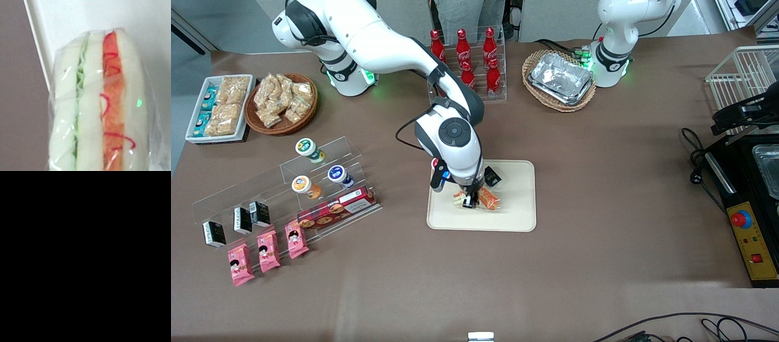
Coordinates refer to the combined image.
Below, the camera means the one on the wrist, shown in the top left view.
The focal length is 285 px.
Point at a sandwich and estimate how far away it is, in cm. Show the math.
Pixel: (95, 146)
Edges: (49, 144), (149, 149)
Size in pixels = sqrt((149 - 49)^2 + (149 - 144)^2) = 100 px
Real size: about 4.9 cm
Depth = focal length * real size / size in pixels = 285 * 4.9 / 100 = 14.0 cm
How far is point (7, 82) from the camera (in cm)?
33.0
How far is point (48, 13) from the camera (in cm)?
30.6
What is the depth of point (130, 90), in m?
0.150
